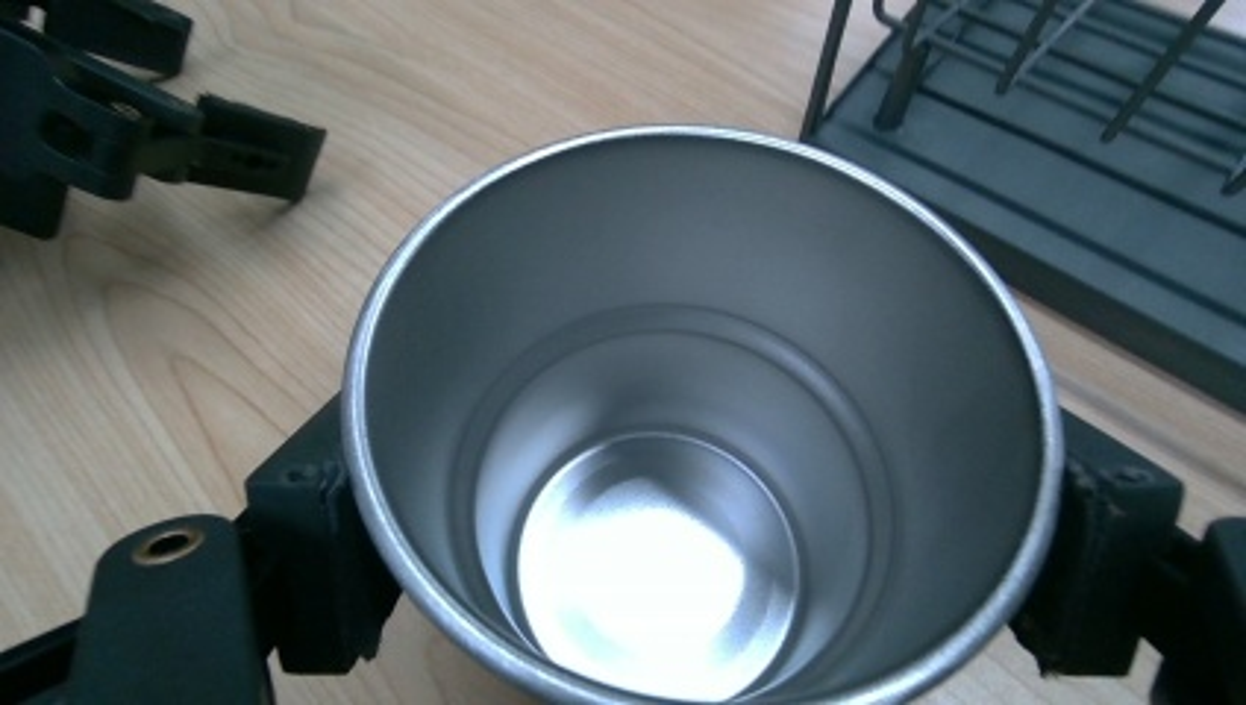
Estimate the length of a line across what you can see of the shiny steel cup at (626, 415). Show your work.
Real span ≈ 6.8 cm
Edge pixels: (345, 415), (1056, 415)
Apparent span = 1056 − 345 = 711 px
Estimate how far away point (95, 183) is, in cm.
14.6
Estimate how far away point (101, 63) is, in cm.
15.2
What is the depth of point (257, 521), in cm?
6.5
